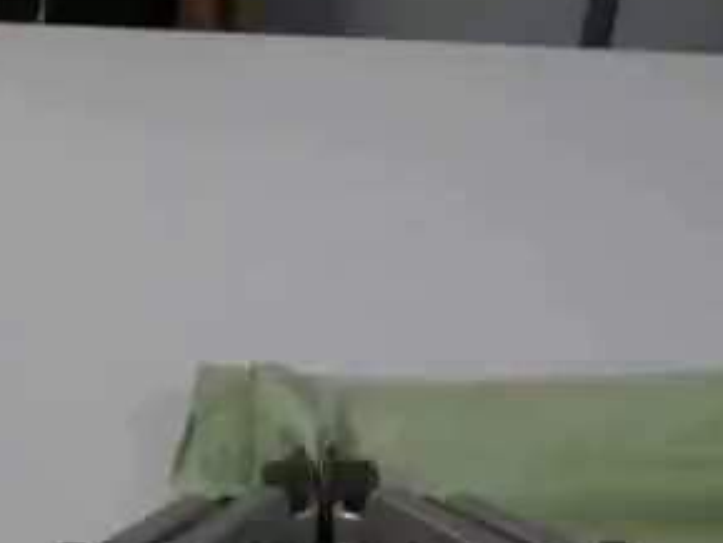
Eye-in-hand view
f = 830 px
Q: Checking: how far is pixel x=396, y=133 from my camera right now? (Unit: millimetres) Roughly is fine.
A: 466 mm or so.
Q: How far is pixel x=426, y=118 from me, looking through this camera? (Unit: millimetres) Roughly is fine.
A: 486 mm from the camera.
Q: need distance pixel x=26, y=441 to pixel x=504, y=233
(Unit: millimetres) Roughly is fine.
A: Best guess: 224 mm.
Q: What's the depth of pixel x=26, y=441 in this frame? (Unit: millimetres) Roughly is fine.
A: The camera is 246 mm from pixel x=26, y=441.
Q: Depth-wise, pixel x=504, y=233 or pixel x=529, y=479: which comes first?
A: Closer: pixel x=529, y=479
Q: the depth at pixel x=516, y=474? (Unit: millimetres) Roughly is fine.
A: 238 mm or so.
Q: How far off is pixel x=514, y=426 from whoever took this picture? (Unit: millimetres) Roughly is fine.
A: Estimated at 257 mm.
